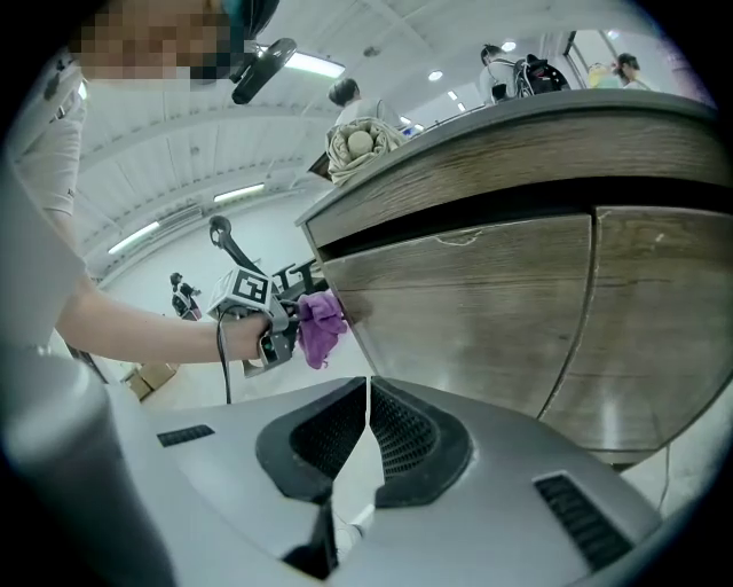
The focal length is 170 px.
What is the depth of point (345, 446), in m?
0.080
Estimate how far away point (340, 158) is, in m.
0.170
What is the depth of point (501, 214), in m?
0.124
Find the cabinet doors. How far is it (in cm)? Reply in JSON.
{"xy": [480, 310], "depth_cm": 18.2}
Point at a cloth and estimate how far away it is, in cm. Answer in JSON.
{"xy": [318, 325], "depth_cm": 35.6}
